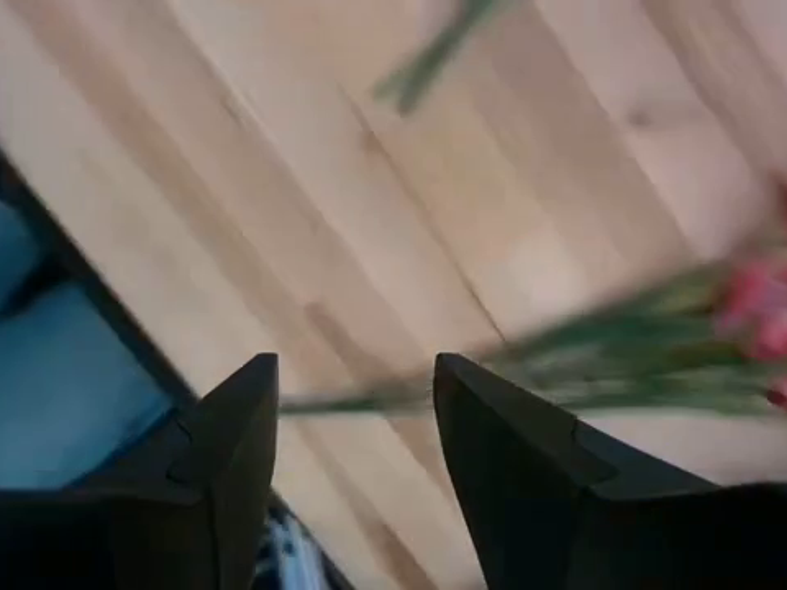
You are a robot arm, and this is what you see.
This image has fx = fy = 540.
<question>How far forward of the tool tip is the pink spray at (764, 312), along the tool axis?</question>
<answer>Around 0.111 metres</answer>
<question>Is the pink spray at (764, 312) sitting left or right of the fingertips?</question>
<answer>Right</answer>
